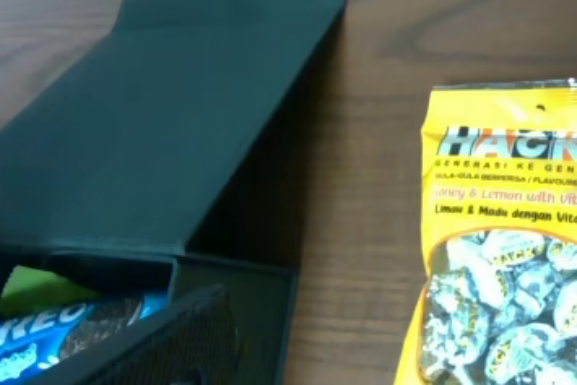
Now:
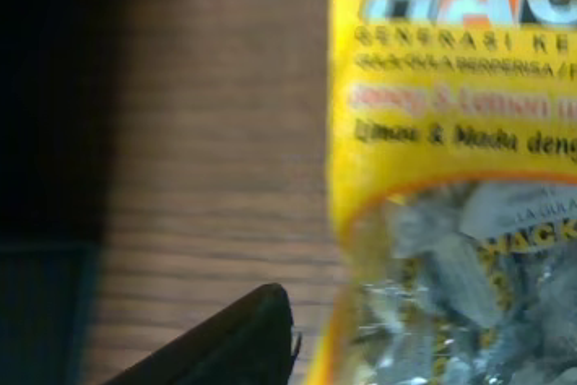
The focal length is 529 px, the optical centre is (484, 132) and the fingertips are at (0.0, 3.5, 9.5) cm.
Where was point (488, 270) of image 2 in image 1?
[495, 274]
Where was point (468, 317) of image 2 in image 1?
[486, 299]
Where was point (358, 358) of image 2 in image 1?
[433, 320]
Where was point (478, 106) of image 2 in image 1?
[490, 196]
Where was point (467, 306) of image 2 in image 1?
[485, 293]
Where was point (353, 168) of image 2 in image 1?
[432, 226]
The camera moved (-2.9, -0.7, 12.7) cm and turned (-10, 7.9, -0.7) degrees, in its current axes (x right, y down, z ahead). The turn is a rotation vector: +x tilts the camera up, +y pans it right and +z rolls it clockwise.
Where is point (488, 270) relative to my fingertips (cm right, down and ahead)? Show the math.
In image 1: (495, 274)
Lens distortion: small
Corrected for the turn = (495, 274) rotated by (10, -7.9, 0.7) degrees = (421, 179)
Shift in y = 179 - 270 = -91 px
Pixels from centre = 179 - 132 = 47 px
Depth = (focal length * move down - pixels from centre * move ahead) / shift = (529 * (-0.7) - 47 * 12.7) / (-91) = (-370.3 - 596.9) / (-91) = -967.2 / (-91) = 10.6 cm
Right of the camera = (x - centre x) * depth / focal length = (488 - 484) * 10.6 / 529 = 0.1 cm
Down from the camera = (y - centre y) * depth / focal length = (270 - 132) * 10.6 / 529 = 2.8 cm
Offset = (right, down, depth) - fingertips = (0.1, 2.8, 10.6) - (0.0, 3.5, 9.5) = (0.1, -0.7, 1.1) cm
Would the fingertips close on that exact spot? maybe
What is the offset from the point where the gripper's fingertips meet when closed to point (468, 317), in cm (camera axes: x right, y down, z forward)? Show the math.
In image 1: (486, 299)
Lens distortion: small
Corrected for the turn = (486, 299) rotated by (10, -7.9, 0.7) degrees = (412, 202)
Shift in y = 202 - 317 = -115 px
Pixels from centre = 202 - 132 = 70 px
Depth = (focal length * move down - pixels from centre * move ahead) / shift = (529 * (-0.7) - 70 * 12.7) / (-115) = (-370.3 - 889) / (-115) = -1259.3 / (-115) = 11.0 cm
Right of the camera = (x - centre x) * depth / focal length = (468 - 484) * 11.0 / 529 = -0.3 cm
Down from the camera = (y - centre y) * depth / focal length = (317 - 132) * 11.0 / 529 = 3.8 cm
Offset = (right, down, depth) - fingertips = (-0.3, 3.8, 11.0) - (0.0, 3.5, 9.5) = (-0.3, 0.3, 1.5) cm
Would the fingertips close on that exact spot? maybe
